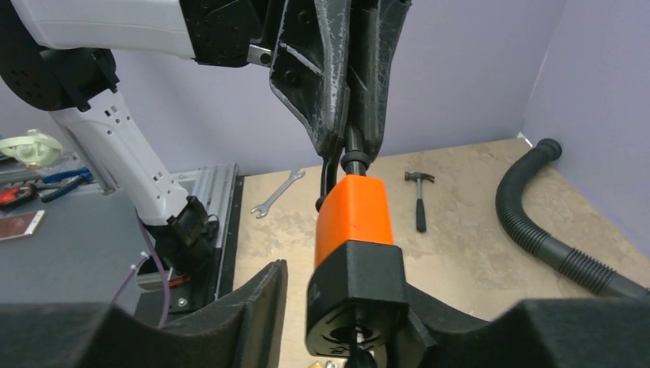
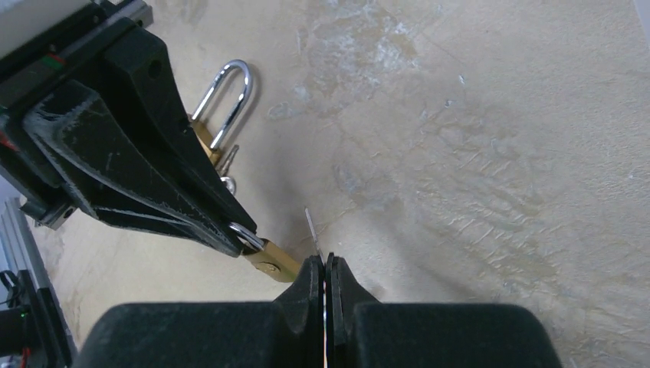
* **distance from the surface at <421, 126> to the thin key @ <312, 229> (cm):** 9
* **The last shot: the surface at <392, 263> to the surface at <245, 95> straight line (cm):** 17
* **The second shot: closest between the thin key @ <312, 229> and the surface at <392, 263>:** surface at <392, 263>
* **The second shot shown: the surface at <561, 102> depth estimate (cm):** 14
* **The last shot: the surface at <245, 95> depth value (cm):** 26
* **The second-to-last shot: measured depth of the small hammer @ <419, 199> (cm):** 69
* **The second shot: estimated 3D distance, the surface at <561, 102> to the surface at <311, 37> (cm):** 16
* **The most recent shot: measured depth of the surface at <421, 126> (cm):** 18
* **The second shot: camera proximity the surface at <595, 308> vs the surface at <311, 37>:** surface at <595, 308>
